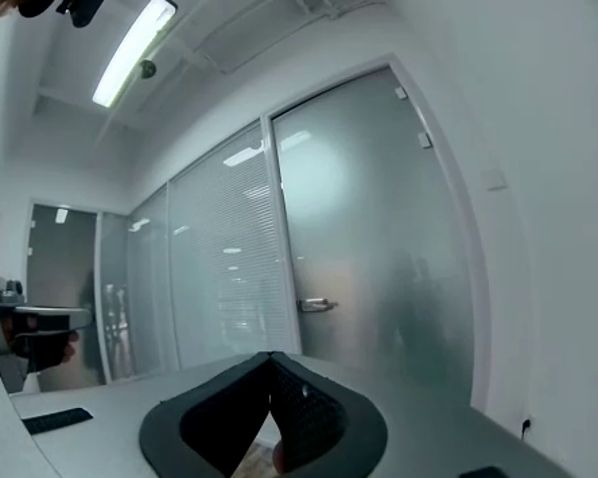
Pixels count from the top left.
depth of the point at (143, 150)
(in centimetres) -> The camera is 205.1cm from the point at (143, 150).
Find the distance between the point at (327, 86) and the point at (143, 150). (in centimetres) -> ~238.1cm
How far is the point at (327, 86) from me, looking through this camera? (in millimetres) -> 1041mm, roughly.
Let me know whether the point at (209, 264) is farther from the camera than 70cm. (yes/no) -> yes
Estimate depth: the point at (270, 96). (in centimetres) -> The point at (270, 96) sits about 120.5cm away.
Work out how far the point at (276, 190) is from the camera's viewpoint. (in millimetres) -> Depth: 1123mm.
